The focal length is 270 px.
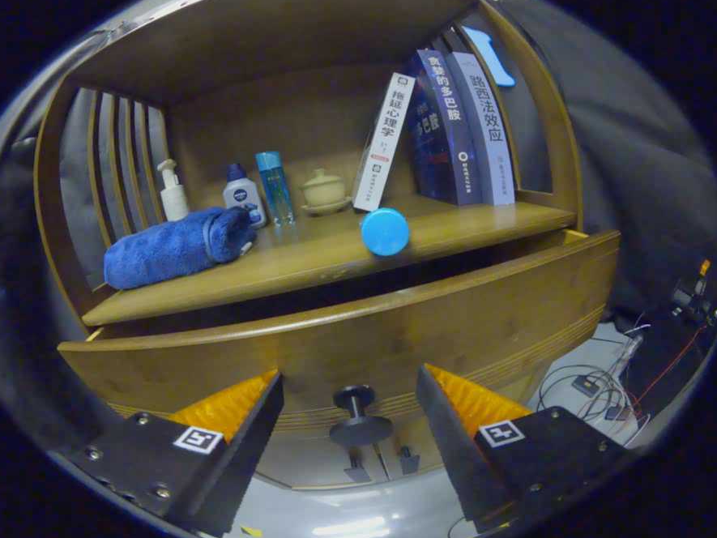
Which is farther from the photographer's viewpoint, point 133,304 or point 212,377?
point 133,304

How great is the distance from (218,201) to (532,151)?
53.6cm

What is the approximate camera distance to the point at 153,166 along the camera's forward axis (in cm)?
32.6

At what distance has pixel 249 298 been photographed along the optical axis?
173 mm

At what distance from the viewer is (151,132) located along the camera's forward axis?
31.2cm

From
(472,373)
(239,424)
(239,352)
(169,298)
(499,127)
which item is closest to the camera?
(239,424)

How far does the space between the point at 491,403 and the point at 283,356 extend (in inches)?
4.26

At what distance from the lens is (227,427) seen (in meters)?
0.08

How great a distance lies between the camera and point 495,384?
16.2 centimetres

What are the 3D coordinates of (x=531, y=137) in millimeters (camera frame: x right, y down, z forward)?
(213, -186, 234)

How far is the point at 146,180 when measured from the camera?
307mm

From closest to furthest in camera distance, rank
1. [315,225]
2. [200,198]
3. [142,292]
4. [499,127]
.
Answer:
1. [142,292]
2. [499,127]
3. [315,225]
4. [200,198]

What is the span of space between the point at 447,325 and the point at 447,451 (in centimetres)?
8.2

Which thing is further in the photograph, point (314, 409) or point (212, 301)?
point (212, 301)

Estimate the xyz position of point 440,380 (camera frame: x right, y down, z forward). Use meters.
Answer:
(0.043, 0.066, 0.122)

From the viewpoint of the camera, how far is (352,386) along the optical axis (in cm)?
14.4

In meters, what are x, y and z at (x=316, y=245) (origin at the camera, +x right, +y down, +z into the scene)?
(-0.039, -0.024, 0.241)

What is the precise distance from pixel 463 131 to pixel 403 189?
236 mm

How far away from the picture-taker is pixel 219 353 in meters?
0.13

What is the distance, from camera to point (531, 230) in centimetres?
19.8

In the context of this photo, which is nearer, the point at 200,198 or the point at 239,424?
the point at 239,424

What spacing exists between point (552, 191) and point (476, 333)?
236 mm

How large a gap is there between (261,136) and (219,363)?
1.560 feet
